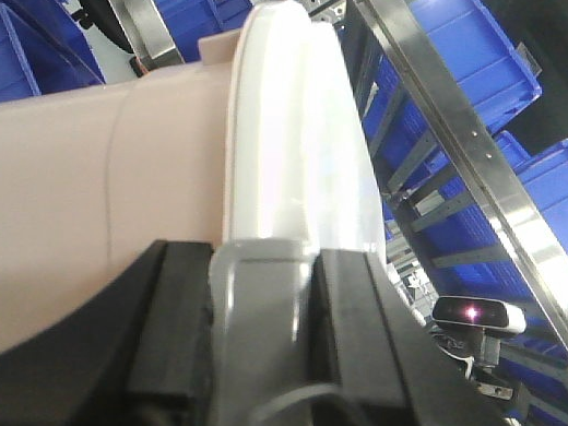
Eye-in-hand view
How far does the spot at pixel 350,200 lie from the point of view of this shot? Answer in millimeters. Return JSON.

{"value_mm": 163}

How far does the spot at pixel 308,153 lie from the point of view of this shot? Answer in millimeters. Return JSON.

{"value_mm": 115}

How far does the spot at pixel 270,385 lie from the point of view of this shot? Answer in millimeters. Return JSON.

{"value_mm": 95}

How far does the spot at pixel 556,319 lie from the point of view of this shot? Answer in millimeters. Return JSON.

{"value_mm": 1124}

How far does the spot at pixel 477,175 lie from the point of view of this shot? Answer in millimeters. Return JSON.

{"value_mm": 1111}

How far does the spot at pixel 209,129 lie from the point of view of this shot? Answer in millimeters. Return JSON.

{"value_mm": 130}

